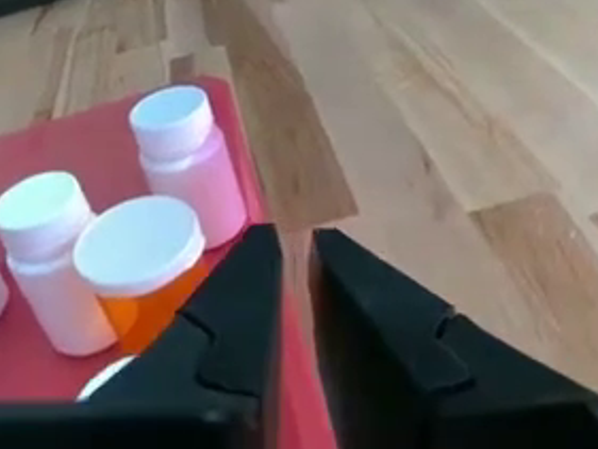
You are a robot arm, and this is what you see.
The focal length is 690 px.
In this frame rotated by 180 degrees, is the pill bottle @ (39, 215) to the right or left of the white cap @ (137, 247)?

Right

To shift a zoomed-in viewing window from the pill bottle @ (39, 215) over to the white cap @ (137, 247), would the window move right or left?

Right

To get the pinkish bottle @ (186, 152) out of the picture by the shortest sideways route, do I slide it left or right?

Left

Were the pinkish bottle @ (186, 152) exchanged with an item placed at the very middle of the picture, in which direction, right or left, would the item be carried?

Left

